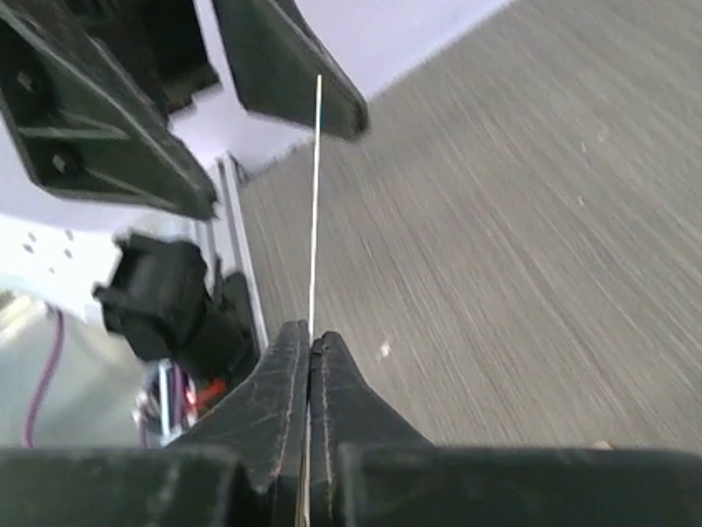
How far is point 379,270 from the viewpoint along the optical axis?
1.847ft

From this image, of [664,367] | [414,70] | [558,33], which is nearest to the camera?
[664,367]

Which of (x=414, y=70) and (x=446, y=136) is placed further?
(x=414, y=70)

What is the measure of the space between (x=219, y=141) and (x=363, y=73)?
0.195 metres

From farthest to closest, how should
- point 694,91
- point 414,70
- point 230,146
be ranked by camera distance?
point 230,146 → point 414,70 → point 694,91

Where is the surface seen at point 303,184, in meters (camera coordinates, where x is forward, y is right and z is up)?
(0.695, -0.051, 0.084)

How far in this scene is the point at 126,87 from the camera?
0.621 feet

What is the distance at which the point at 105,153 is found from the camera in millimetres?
209

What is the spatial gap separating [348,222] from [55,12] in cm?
44.3

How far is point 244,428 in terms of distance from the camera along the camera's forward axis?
0.280 feet

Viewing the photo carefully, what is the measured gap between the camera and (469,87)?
644 mm

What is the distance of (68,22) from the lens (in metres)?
0.189

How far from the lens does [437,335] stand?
1.623ft

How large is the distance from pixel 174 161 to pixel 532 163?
1.362 ft

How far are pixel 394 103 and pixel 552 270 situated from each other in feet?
0.978

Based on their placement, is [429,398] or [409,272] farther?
[409,272]

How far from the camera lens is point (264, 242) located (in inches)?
26.54

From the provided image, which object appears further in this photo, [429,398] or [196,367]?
[196,367]

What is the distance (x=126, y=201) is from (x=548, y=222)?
1.204 ft

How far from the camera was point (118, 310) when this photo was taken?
47.5cm

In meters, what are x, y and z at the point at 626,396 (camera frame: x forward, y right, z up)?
(0.398, 0.166, -0.081)

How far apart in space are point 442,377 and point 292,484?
0.415 m

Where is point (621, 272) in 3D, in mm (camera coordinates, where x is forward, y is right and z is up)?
(447, 183, -6)
